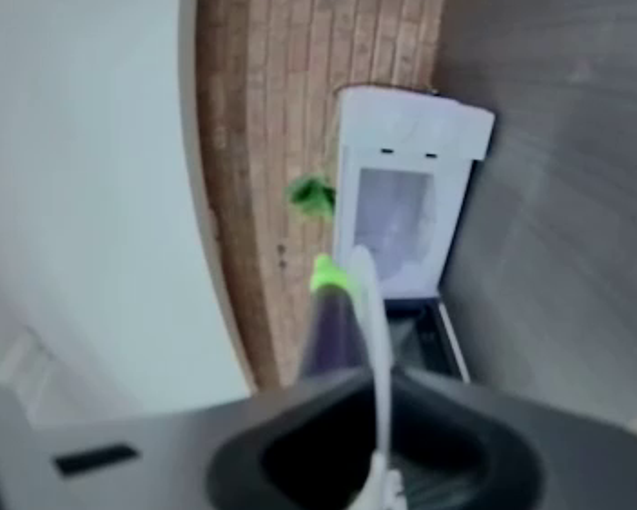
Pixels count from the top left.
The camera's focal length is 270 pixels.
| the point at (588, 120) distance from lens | 180 millimeters |
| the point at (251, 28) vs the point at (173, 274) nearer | the point at (251, 28) |
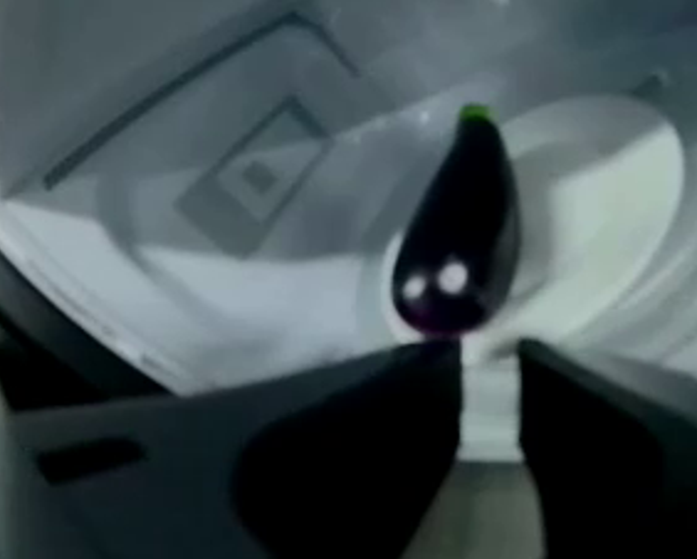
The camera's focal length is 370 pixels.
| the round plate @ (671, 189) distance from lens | 98 millimeters |
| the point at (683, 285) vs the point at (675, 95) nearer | the point at (683, 285) |
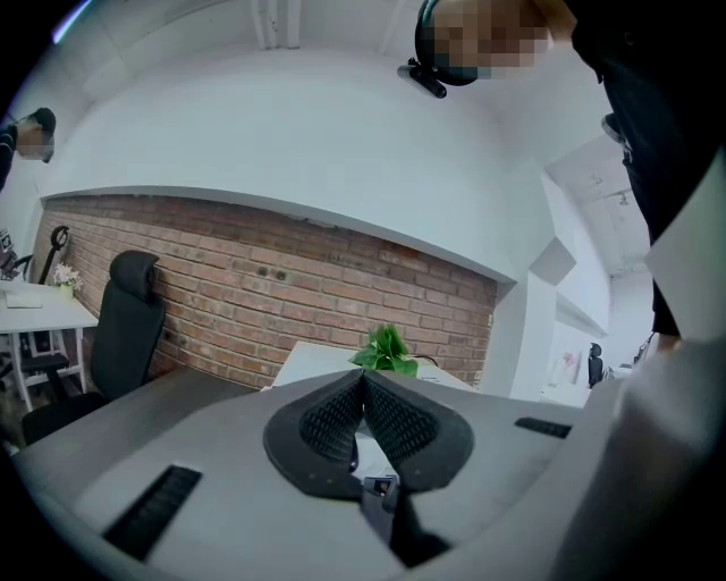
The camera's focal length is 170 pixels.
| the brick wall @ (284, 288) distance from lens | 584 millimeters |
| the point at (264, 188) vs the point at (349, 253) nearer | the point at (264, 188) |
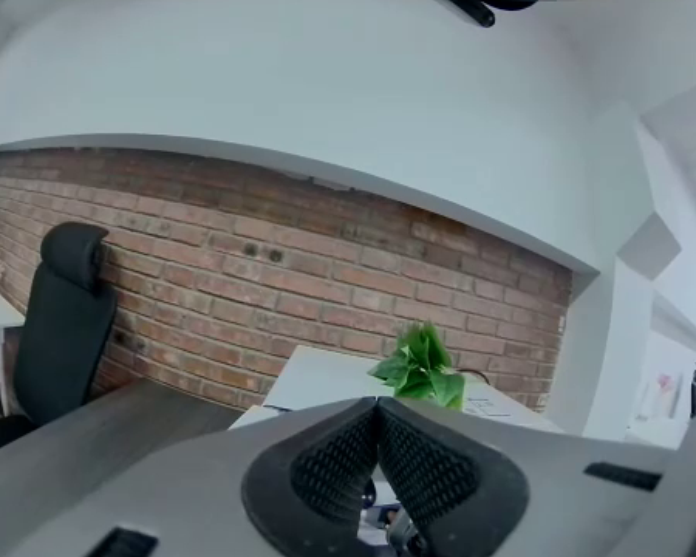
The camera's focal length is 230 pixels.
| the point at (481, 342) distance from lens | 641 millimeters |
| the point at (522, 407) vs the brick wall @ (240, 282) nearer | the point at (522, 407) |
